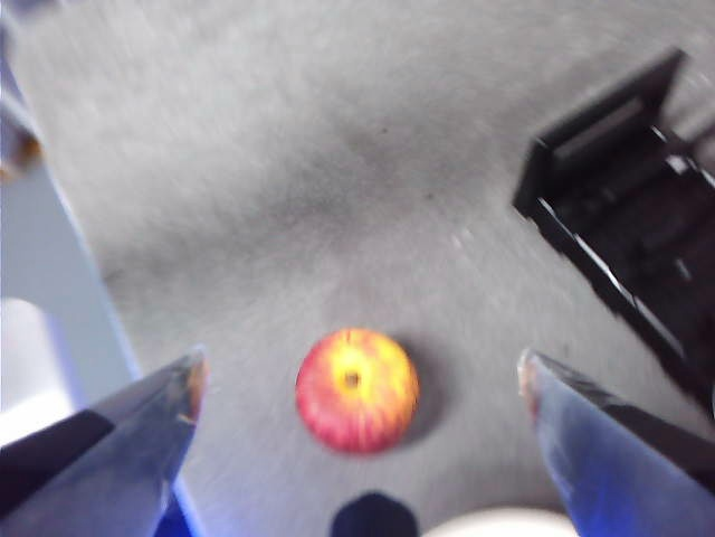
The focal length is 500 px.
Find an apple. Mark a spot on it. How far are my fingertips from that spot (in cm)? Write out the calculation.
Where the fingertips would meet: at (366, 364), depth ≈ 13.4 cm
Apple: at (358, 389), depth ≈ 27.1 cm
Forward = object depth - fingertip depth = 27.1 - 13.4 = 13.7 cm
Right of the fingertips ≈ -0.4 cm
Down from the fingertips ≈ 4.0 cm
Straight-line distance = sqrt(forward^2 + right^2 + down^2) = sqrt(13.7^2 + (-0.4)^2 + 4.0^2) = 14.3 cm
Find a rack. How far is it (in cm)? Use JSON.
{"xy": [627, 213], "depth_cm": 34.1}
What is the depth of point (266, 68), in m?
0.46
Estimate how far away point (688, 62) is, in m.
0.42
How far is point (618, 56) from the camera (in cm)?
42.3
